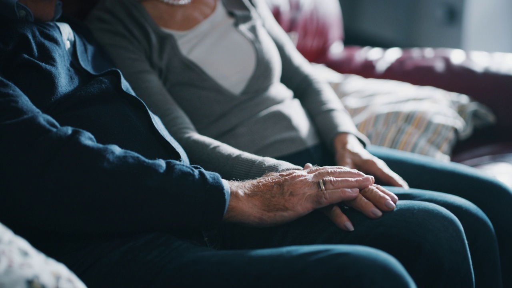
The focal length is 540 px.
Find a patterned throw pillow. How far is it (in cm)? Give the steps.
Position in the image: (409, 113)
Edges: (318, 74), (495, 122)
Size in the image = √((495 - 318)² + (122 - 74)²) = 183 px
True size ≈ 38.0 cm
Distance = focal length · true size / size in the image = 540 · 38.0 / 183 = 112.1 cm
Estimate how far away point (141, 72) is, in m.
0.871
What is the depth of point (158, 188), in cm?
61.6
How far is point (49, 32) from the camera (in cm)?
74.4
